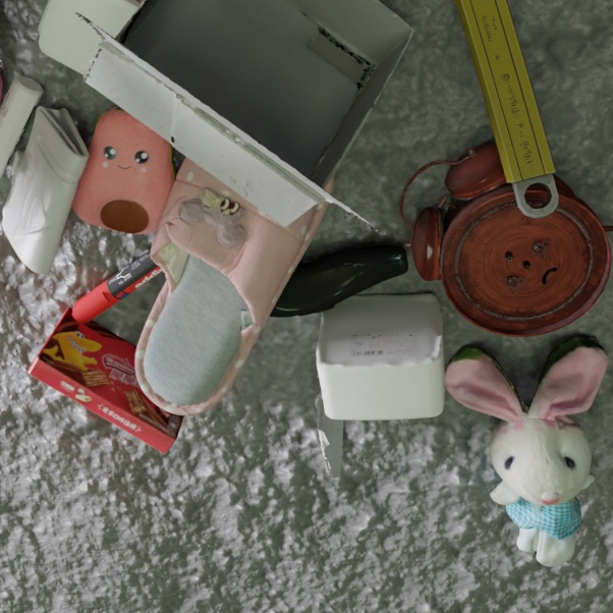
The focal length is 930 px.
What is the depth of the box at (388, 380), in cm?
75.3
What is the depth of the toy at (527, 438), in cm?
76.3
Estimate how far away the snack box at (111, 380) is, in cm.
79.5
